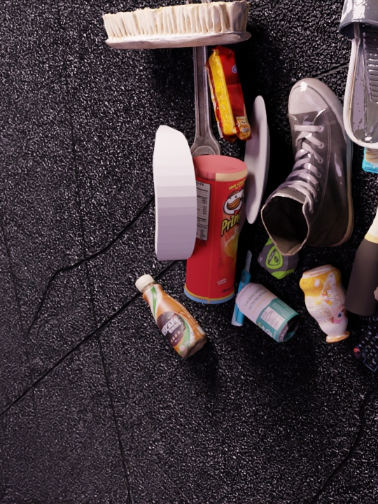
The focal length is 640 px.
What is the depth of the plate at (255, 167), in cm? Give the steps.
Edges: (259, 95), (252, 223)
Real size across the view ~ 18.1 cm
Size in pixels = sqrt((259 - 252)**2 + (223 - 95)**2) = 128 px
Depth = focal length * real size / size in pixels = 640 * 18.1 / 128 = 90.5 cm
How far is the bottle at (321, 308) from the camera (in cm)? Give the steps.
Edges: (316, 267), (339, 341)
Real size across the view ~ 11.3 cm
Size in pixels = sqrt((339 - 316)**2 + (341 - 267)**2) = 77 px
Depth = focal length * real size / size in pixels = 640 * 11.3 / 77 = 93.9 cm
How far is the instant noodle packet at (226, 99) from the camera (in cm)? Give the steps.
Edges: (216, 46), (236, 139)
Real size across the view ~ 13.8 cm
Size in pixels = sqrt((236 - 216)**2 + (139 - 46)**2) = 95 px
Depth = focal length * real size / size in pixels = 640 * 13.8 / 95 = 93.0 cm
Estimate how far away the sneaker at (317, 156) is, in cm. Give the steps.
Edges: (304, 78), (307, 245)
Real size across the view ~ 22.5 cm
Size in pixels = sqrt((307 - 304)**2 + (245 - 78)**2) = 167 px
Depth = focal length * real size / size in pixels = 640 * 22.5 / 167 = 86.2 cm
